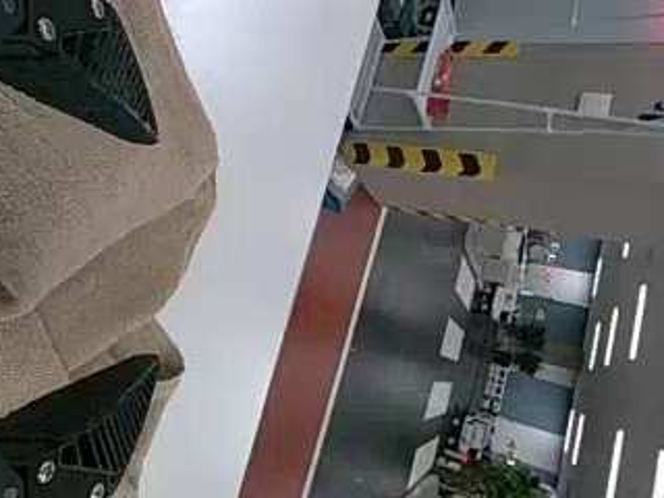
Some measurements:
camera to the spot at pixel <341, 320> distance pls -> 299.3 cm from the camera.
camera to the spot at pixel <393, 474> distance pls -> 517.3 cm from the camera.
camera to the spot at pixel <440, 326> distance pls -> 611.0 cm from the camera.
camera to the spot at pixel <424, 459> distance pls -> 676.1 cm from the camera.
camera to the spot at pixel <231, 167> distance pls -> 44.7 cm from the camera.
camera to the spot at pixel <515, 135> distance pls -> 208.4 cm from the camera.
